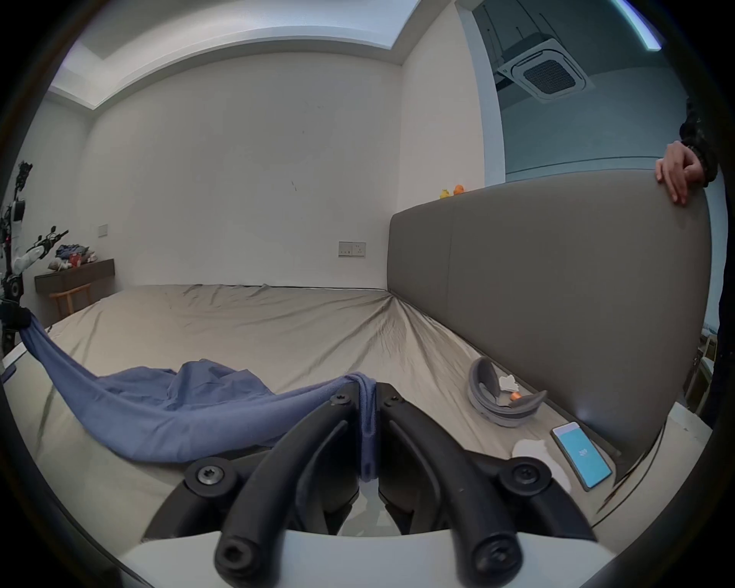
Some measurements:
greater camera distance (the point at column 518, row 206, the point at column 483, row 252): point at column 483, row 252
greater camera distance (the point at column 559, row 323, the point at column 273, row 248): point at column 273, row 248
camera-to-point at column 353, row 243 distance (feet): 4
